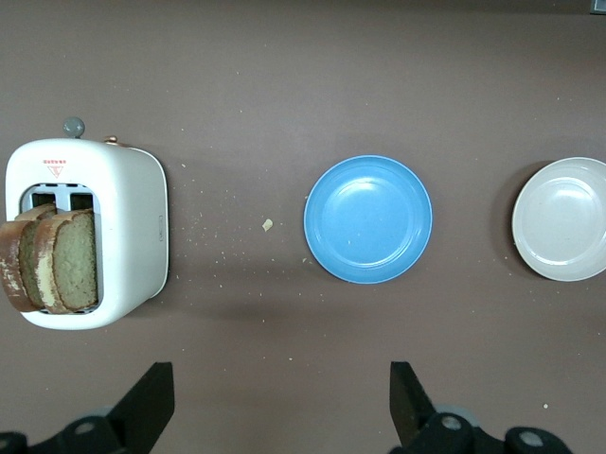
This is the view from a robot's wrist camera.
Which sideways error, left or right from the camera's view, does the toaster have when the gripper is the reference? left
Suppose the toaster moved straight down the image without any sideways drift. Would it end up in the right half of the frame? no
